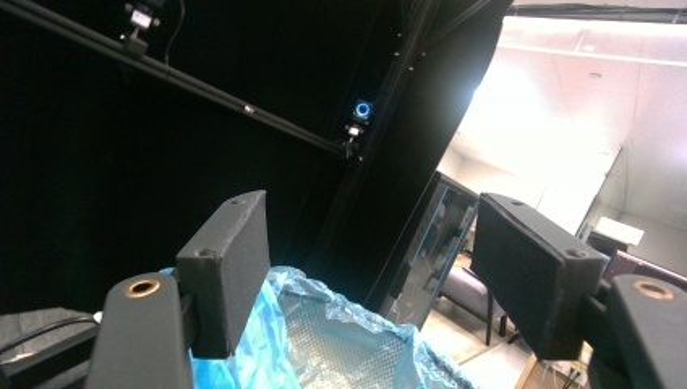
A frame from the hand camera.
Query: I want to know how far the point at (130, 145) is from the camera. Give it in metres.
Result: ~1.07 m.
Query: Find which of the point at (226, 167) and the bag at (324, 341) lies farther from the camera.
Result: The point at (226, 167).
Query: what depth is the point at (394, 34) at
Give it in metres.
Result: ~1.61 m.
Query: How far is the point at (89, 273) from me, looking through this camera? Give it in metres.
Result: ~1.12 m.
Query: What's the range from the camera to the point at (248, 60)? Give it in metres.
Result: ~1.21 m.
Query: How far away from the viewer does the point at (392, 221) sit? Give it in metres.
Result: ~1.59 m.
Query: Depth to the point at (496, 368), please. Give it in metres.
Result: ~2.72 m.
